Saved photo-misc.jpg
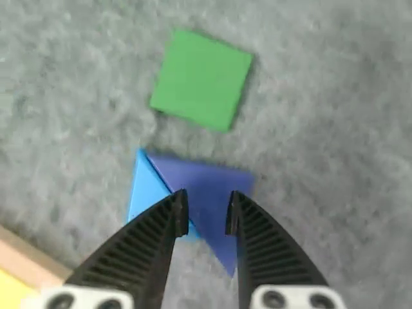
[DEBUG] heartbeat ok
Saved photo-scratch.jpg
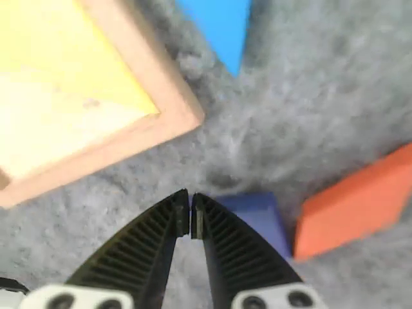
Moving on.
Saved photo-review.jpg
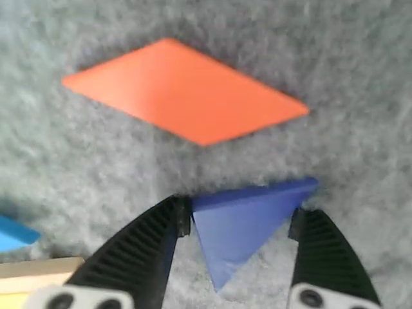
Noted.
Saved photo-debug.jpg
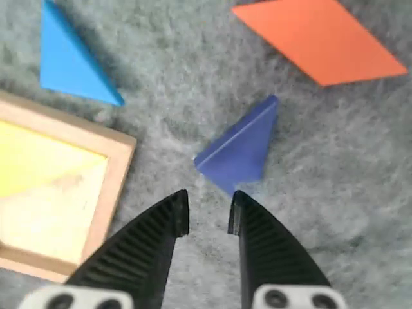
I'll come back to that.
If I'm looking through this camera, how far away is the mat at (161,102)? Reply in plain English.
About 13.7 cm.
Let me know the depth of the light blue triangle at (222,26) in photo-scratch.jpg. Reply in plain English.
That's 7.8 cm.
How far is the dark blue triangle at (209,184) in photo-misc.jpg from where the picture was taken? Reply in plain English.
13.2 cm, roughly.
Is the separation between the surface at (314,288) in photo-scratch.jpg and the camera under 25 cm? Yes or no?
yes
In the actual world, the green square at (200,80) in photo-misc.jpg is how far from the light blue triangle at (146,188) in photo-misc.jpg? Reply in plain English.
They're about 5.5 cm apart.
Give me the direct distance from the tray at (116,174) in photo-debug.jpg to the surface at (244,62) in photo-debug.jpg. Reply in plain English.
Approximately 8.2 cm.
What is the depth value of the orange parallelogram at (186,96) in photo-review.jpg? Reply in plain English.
The depth is 9.0 cm.
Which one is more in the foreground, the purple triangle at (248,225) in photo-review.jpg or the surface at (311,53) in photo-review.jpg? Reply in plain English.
The surface at (311,53) in photo-review.jpg.
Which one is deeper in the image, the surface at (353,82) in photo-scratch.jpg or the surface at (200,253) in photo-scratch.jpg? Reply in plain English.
The surface at (200,253) in photo-scratch.jpg lies farther out.
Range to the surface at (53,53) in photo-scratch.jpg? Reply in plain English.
9.4 cm, roughly.
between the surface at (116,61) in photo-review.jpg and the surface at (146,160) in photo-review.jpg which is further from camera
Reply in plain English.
The surface at (146,160) in photo-review.jpg, it's more distant.
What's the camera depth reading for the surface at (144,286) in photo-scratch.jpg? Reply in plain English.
8.0 cm from the camera.
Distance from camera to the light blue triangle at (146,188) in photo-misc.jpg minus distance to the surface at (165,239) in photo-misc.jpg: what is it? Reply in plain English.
Something like 3.0 cm.
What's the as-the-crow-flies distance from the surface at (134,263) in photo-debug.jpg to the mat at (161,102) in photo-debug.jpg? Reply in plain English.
About 7.6 cm, straight-line.
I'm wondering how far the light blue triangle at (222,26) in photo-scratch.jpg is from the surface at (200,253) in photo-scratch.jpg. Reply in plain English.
Close to 12.2 cm.
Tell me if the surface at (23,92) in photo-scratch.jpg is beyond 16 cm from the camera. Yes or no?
no
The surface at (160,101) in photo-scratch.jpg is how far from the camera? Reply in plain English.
Its depth is about 9.7 cm.
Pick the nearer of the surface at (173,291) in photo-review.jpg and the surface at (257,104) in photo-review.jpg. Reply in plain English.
The surface at (257,104) in photo-review.jpg is closest.
